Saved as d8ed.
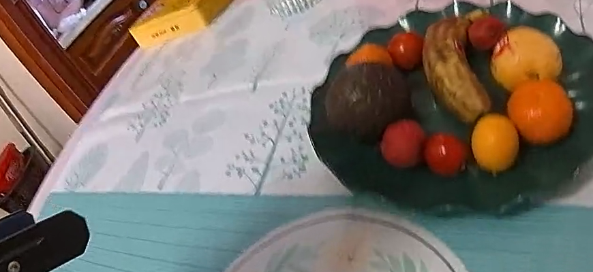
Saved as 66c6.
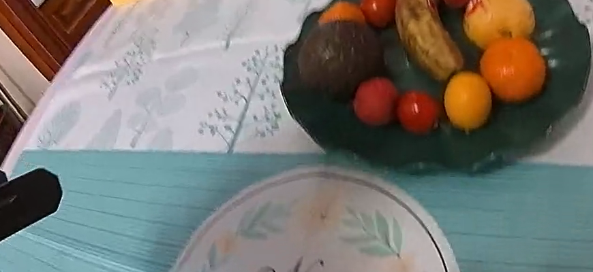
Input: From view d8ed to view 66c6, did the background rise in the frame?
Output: Yes.
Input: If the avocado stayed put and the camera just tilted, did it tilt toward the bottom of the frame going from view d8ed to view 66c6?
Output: Yes.
